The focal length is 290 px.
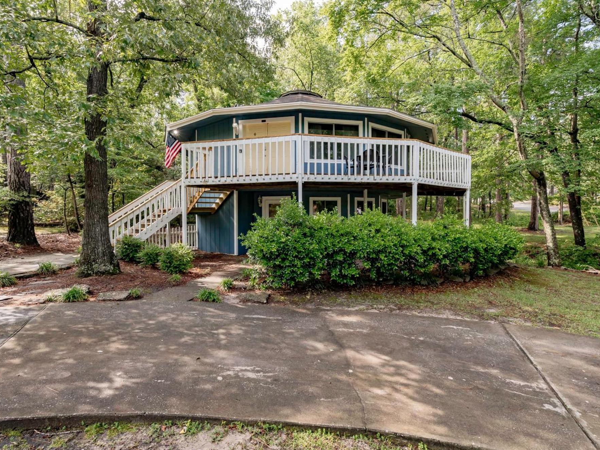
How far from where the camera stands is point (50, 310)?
4728 millimetres

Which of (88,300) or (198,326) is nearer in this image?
(198,326)

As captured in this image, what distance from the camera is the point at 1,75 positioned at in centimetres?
558

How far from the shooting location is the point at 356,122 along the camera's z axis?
33.7 feet

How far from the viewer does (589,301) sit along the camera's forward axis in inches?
227

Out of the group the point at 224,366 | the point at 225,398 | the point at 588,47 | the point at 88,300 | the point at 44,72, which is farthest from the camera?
the point at 588,47

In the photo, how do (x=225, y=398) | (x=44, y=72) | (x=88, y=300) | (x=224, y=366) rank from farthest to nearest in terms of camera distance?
(x=44, y=72) > (x=88, y=300) > (x=224, y=366) > (x=225, y=398)

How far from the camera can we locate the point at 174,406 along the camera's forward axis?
2.47m

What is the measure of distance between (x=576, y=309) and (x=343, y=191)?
290 inches

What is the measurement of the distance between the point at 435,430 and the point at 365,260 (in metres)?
3.73

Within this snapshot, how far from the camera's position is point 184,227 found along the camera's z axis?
9.24 meters

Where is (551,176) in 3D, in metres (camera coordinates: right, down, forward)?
(12.66, -2.45, 14.30)

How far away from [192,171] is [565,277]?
445 inches

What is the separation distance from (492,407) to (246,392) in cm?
220

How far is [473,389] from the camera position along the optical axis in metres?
2.79

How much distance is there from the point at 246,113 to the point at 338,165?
355 centimetres

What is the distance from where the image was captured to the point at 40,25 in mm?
5981

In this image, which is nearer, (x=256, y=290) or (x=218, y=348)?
(x=218, y=348)

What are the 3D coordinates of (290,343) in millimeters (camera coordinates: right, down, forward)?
(-116, 1528, 3753)

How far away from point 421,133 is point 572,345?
10.8 metres

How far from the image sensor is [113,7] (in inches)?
234

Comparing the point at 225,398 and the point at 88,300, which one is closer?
the point at 225,398

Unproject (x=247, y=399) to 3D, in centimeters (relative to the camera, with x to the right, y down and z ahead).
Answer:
(-47, 155, 260)
